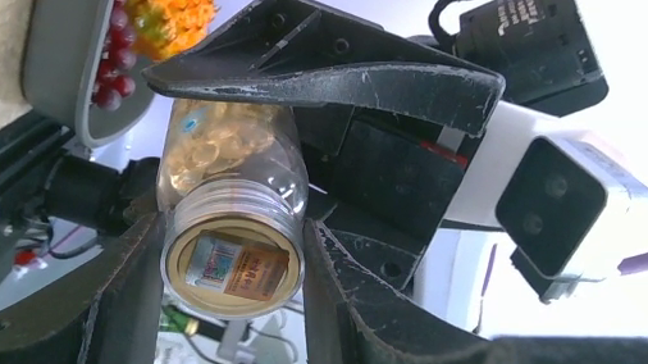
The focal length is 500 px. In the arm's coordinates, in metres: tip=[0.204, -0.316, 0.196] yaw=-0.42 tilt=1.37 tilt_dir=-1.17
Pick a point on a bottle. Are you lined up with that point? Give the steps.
Bottle: at (233, 181)
Spot straight below the gripper: (176, 206)
Offset right in the picture ≈ 0.012 m
Offset up in the picture ≈ 0.008 m
Picture right, in the arm's axes = (cos(yaw), sin(yaw)) = (cos(-0.42), sin(-0.42)) = (0.913, -0.408)
Picture up, in the arm's axes = (-sin(yaw), cos(yaw)) = (0.408, 0.913)
Move = offset right · picture right + offset up · picture up = 0.012 · (0.913, -0.408) + 0.008 · (0.408, 0.913) = (0.014, 0.002) m
Goal = tip + move = (0.204, -0.316) + (0.014, 0.002) = (0.218, -0.314) m
Distance to move = √(0.014² + 0.002²) = 0.014 m
Lined up (within 0.02 m)? 0.014 < 0.02, so yes
